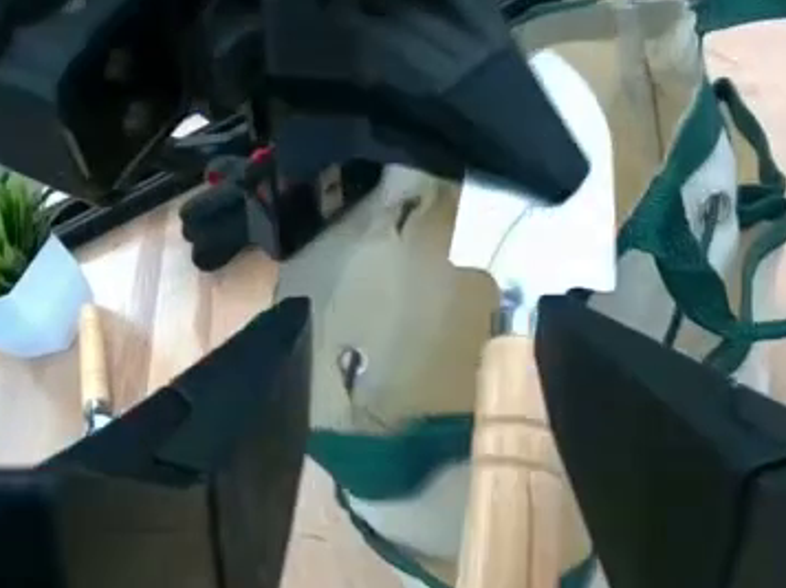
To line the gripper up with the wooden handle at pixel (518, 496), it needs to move 0.7 inches to the right.
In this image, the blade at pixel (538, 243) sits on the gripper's right.
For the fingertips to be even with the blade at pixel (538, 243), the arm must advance 1.6 inches.
